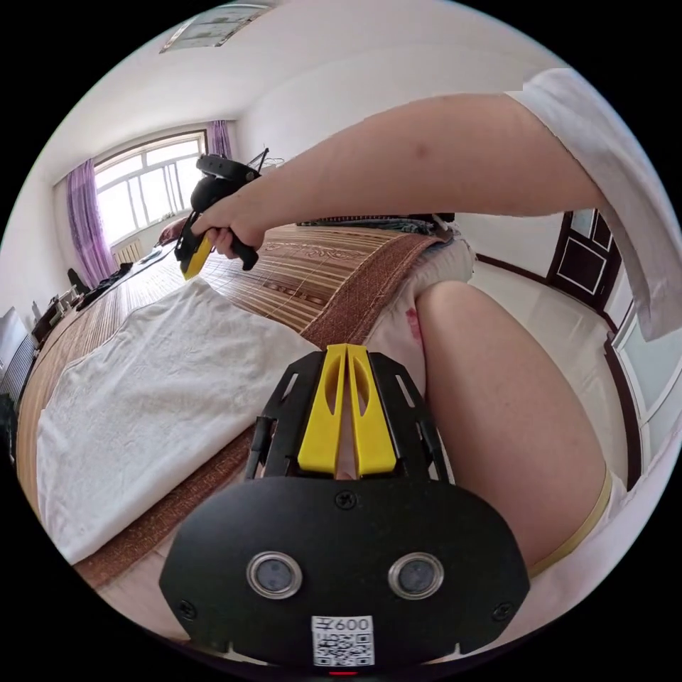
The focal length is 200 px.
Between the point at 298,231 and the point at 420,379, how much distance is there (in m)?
0.60

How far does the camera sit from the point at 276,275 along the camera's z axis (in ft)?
1.16

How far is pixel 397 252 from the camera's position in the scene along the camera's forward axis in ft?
1.14

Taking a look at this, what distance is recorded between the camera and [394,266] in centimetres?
31.5

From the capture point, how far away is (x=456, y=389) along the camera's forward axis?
0.698ft

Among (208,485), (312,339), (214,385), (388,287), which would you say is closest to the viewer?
(208,485)

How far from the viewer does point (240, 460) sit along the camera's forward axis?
0.450ft

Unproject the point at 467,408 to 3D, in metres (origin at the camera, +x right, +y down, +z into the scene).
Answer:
(0.134, 0.067, 0.190)

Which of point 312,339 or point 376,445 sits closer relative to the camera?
point 376,445

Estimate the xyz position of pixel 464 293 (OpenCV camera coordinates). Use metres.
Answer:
(0.172, -0.078, 0.253)

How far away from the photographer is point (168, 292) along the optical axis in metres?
0.41

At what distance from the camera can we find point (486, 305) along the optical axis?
0.23m

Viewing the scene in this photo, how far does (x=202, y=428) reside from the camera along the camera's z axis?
14.3cm

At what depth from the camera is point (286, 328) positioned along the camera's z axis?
0.752ft

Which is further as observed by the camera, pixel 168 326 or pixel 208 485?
pixel 168 326

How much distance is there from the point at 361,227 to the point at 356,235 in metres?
0.08

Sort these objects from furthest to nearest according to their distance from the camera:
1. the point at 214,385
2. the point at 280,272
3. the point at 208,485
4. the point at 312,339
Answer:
the point at 280,272 > the point at 312,339 > the point at 214,385 > the point at 208,485

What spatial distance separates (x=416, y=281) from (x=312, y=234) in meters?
0.38

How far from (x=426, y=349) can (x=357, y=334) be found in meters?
0.11

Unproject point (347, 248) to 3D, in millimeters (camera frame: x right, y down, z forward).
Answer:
(4, -220, 416)

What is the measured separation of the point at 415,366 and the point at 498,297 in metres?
2.03

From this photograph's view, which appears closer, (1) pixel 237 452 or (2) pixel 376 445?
(2) pixel 376 445

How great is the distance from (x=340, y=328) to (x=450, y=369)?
0.14 metres
